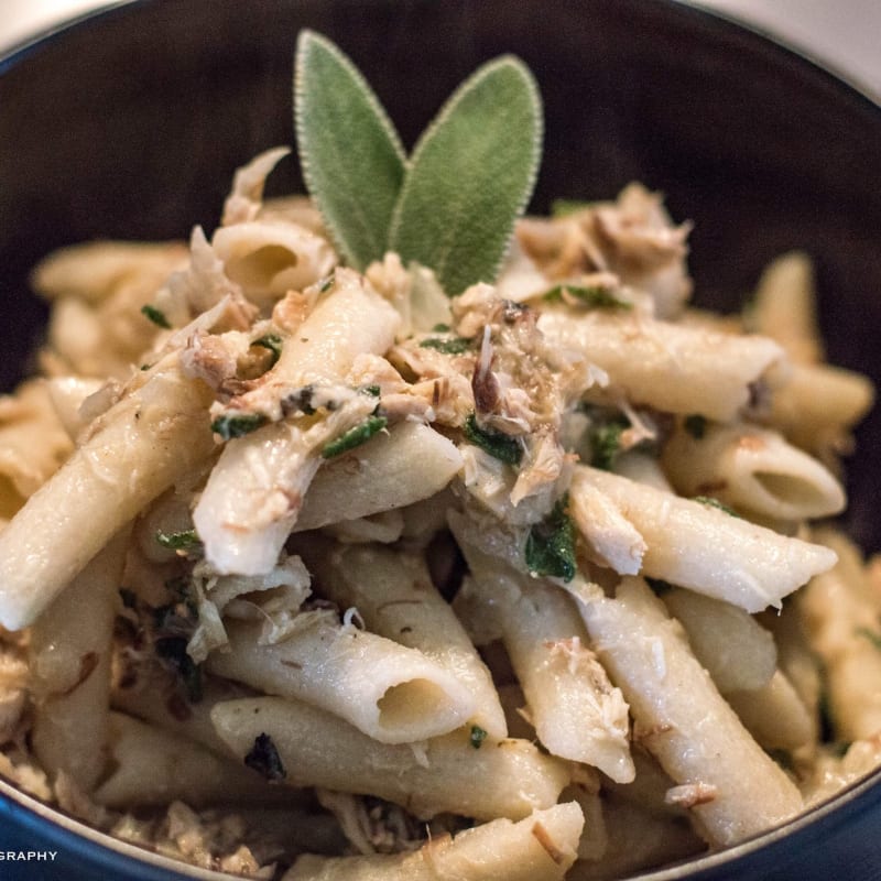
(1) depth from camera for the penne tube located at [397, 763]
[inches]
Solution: 8.4 inches
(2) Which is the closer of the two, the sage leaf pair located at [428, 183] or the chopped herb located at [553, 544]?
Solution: the chopped herb
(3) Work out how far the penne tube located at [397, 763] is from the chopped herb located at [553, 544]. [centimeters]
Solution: 3.4 centimeters
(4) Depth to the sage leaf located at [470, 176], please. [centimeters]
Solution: 26.8 centimeters
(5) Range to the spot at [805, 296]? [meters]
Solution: 0.290 meters
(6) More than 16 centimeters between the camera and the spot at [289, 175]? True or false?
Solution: true
